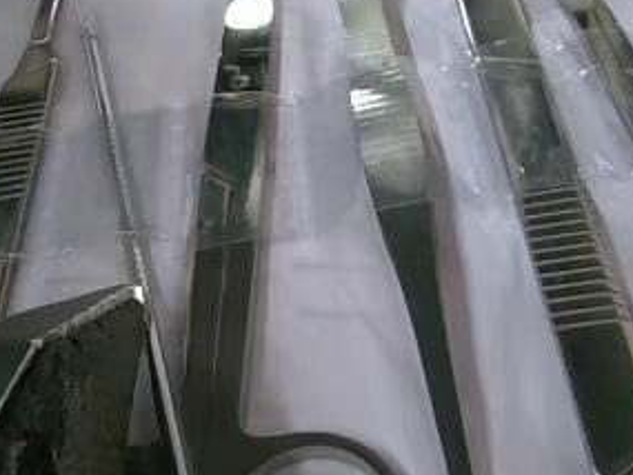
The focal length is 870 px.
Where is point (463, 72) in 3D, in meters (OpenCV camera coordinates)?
(0.024, -0.027, 0.143)

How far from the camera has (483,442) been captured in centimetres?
9.9

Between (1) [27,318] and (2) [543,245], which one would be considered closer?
(1) [27,318]

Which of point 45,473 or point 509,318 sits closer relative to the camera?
point 45,473

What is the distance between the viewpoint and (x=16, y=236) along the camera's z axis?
129 millimetres

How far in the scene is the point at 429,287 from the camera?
0.373 feet

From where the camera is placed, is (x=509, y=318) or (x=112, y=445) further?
(x=509, y=318)

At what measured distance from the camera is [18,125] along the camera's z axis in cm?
14.7

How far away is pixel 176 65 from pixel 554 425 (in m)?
0.090

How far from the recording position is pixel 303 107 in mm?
141

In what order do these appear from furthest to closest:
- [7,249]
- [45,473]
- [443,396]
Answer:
[7,249] > [443,396] > [45,473]

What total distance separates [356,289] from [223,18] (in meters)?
0.069

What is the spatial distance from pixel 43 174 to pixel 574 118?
3.23 inches

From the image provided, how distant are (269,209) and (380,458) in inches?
1.66

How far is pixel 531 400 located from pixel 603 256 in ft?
0.075

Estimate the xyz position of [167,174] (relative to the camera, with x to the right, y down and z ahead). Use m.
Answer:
(-0.022, -0.009, 0.133)

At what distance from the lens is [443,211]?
0.401 feet

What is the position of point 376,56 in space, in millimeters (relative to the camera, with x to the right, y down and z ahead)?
(10, -31, 149)

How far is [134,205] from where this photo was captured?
0.426 feet

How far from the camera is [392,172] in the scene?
0.423 feet

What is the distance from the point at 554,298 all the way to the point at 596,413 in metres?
0.017

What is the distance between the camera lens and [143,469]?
0.102m

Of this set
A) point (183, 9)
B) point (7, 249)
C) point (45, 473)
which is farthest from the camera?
point (183, 9)
